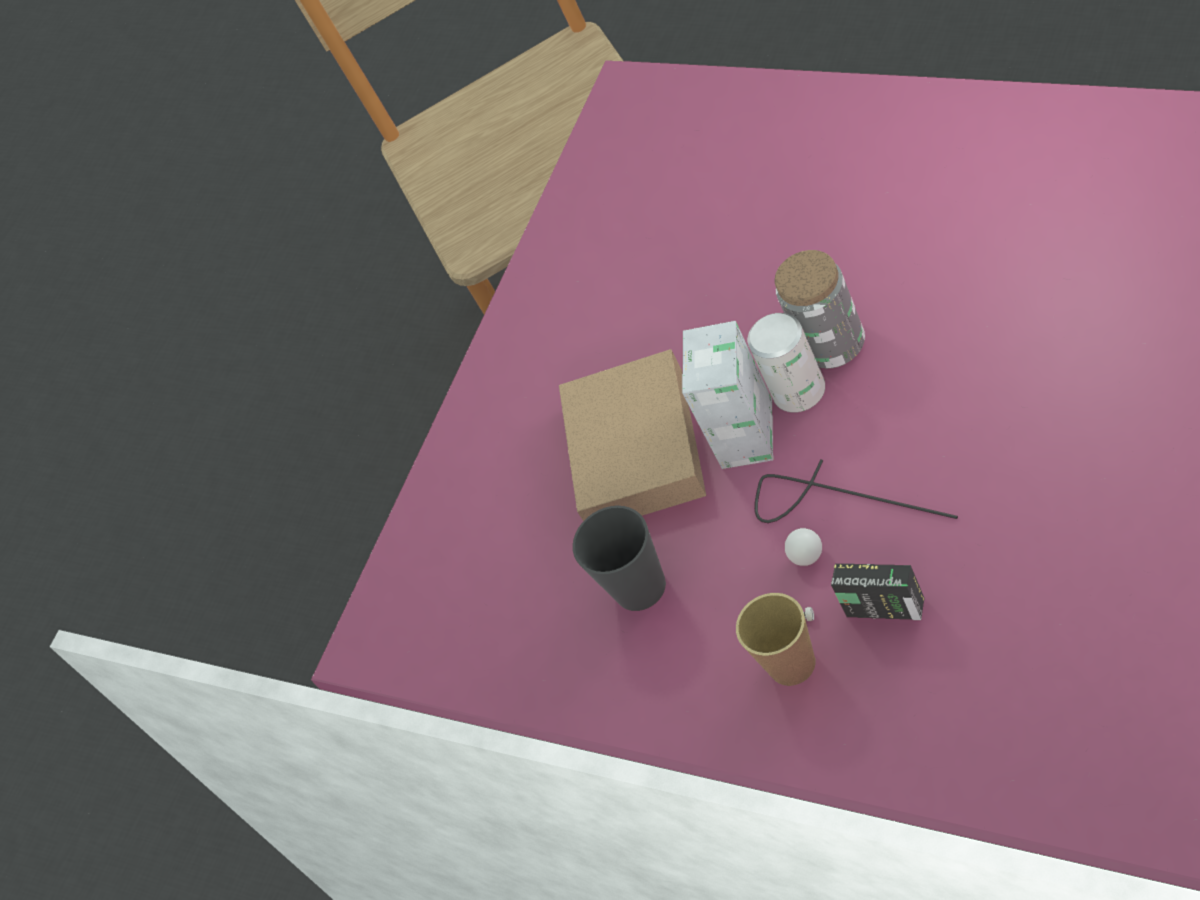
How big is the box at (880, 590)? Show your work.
True size ≈ 9.6 cm
Endpoints: (833, 589), (921, 592)
Size in pixels = √((921 - 833)² + (592 - 589)²) = 88 px
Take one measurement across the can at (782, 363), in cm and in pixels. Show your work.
True size ≈ 6.4 cm
Endpoints: (762, 373), (811, 351)
Size in pixels = √((811 - 762)² + (373 - 351)²) = 54 px
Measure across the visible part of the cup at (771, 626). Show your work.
True size ≈ 10.4 cm
Endpoints: (749, 602), (812, 670)
Size in pixels = √((812 - 749)² + (670 - 602)²) = 93 px
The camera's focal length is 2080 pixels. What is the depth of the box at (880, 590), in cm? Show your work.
Distance = focal length × true size / size in pixels = 2080 × 9.6 / 88 = 226.9 cm
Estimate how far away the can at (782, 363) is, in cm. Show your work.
Distance = focal length × true size / size in pixels = 2080 × 6.4 / 54 = 246.5 cm
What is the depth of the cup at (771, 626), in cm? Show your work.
Distance = focal length × true size / size in pixels = 2080 × 10.4 / 93 = 232.6 cm
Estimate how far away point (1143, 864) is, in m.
2.08
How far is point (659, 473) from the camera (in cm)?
248.8
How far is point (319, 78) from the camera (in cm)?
454.1
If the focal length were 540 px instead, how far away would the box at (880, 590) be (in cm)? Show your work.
Distance = focal length × true size / size in pixels = 540 × 9.6 / 88 = 58.9 cm
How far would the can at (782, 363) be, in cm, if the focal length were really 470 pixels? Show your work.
Distance = focal length × true size / size in pixels = 470 × 6.4 / 54 = 55.7 cm
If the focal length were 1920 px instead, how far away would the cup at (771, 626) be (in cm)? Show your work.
Distance = focal length × true size / size in pixels = 1920 × 10.4 / 93 = 214.7 cm
